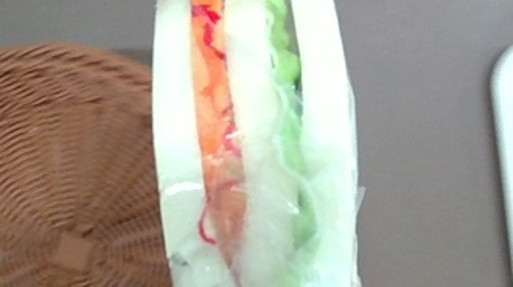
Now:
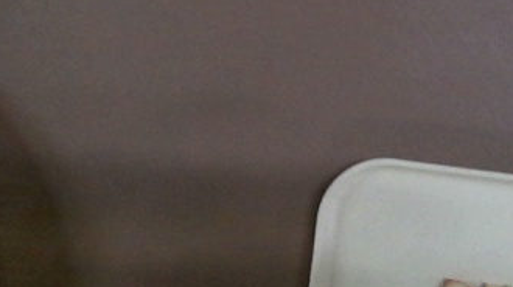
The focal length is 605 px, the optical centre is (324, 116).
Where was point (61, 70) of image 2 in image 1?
hidden
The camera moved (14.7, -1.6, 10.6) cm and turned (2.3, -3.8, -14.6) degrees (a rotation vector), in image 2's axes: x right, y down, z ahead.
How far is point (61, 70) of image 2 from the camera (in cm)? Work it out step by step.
In image 1: hidden, so can't triangulate
Depth by eye ≈ 32.5 cm
